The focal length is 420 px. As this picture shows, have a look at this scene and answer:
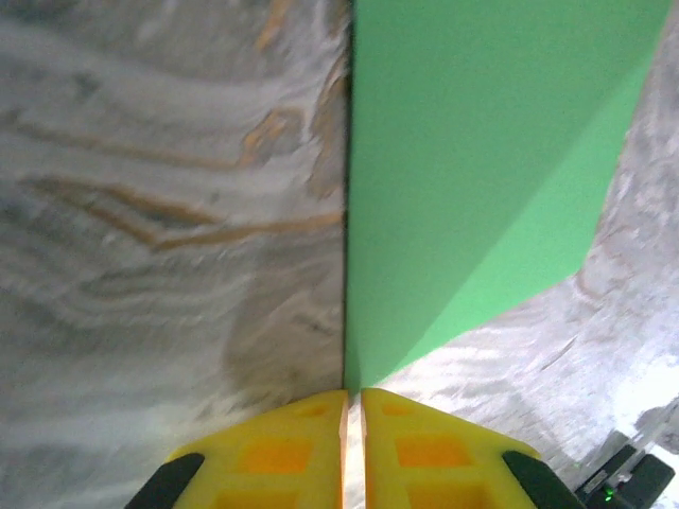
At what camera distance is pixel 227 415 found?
0.242 ft

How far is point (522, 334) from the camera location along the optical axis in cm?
13.8

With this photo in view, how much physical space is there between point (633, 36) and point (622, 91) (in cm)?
1.3

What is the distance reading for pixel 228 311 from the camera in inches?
2.53

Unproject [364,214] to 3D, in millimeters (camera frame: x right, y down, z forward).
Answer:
(3, -7, 72)

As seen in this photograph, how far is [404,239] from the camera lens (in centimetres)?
8.1

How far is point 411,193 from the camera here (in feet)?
0.251

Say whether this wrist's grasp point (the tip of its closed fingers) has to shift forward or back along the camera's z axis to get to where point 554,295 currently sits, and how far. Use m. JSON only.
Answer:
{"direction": "forward", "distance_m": 0.047}

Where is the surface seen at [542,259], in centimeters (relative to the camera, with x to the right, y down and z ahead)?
(5.8, 0.1, 12.2)

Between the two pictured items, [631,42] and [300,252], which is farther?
[631,42]

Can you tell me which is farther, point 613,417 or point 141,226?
point 613,417

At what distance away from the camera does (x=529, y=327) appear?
13.9 cm

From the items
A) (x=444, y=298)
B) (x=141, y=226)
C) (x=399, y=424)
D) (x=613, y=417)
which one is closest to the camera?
(x=141, y=226)

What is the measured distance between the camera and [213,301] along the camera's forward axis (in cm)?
6.2

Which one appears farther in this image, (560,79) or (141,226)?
(560,79)

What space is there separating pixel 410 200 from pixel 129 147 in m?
0.048

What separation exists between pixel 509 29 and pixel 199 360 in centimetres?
7.7

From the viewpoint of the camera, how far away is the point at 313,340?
0.078 m

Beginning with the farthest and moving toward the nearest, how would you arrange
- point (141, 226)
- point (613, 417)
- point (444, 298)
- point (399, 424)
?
point (613, 417), point (444, 298), point (399, 424), point (141, 226)

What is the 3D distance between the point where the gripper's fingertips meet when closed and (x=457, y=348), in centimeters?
3.8

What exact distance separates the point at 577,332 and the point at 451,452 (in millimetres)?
131

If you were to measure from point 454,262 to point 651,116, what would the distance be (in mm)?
86

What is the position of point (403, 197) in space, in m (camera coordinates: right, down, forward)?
(0.011, -0.010, 0.076)

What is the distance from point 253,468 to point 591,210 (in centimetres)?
12.0

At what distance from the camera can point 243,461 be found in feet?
0.210

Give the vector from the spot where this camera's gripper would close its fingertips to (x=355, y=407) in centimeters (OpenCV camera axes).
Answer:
(0.1, 0.1, 0.5)

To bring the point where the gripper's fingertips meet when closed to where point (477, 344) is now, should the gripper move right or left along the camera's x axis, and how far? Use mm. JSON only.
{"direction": "right", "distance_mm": 38}
